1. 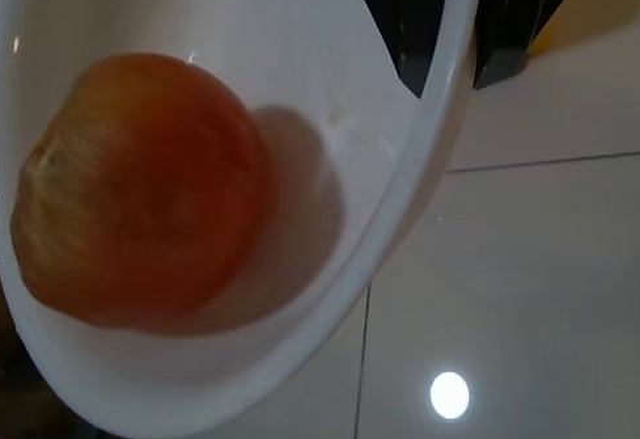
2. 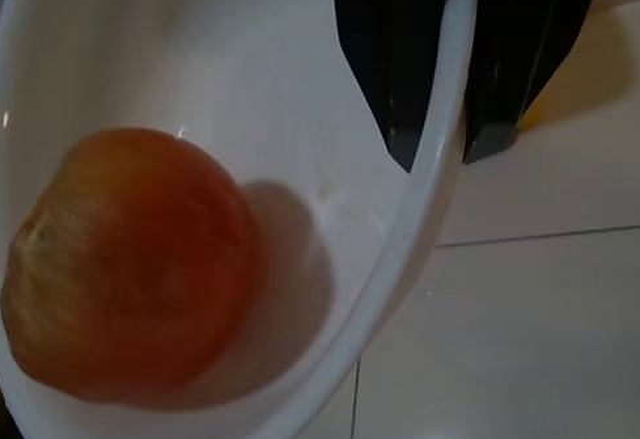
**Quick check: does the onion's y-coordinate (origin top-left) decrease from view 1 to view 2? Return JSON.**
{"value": "no"}

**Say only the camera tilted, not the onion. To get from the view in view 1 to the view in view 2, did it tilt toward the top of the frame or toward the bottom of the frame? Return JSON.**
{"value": "toward the top of the frame"}

